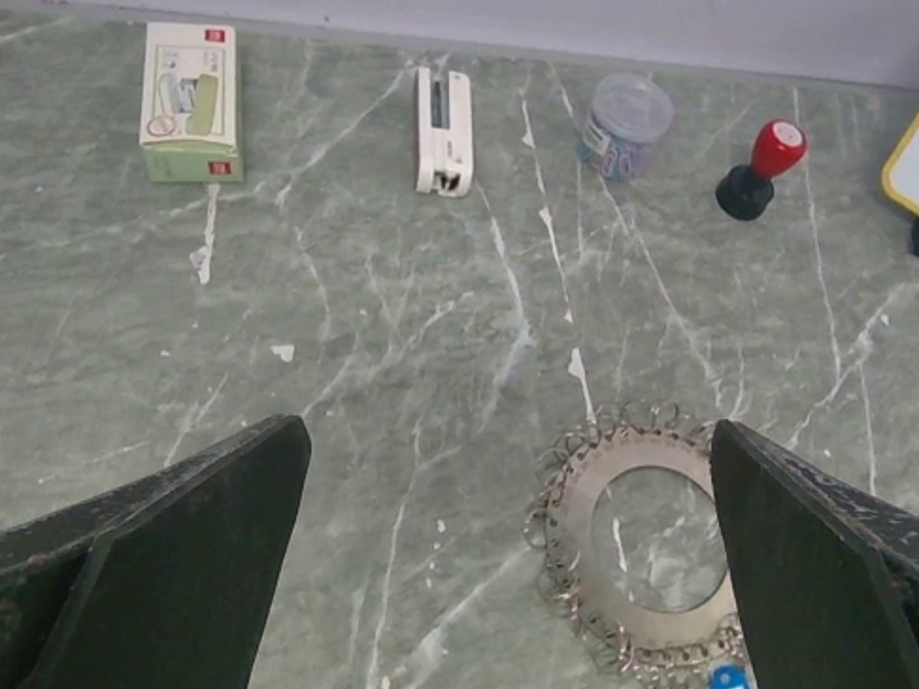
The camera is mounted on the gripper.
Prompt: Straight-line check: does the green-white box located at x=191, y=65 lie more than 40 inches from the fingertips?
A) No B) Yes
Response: A)

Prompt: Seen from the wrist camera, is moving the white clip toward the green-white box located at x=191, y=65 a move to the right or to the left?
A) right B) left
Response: B)

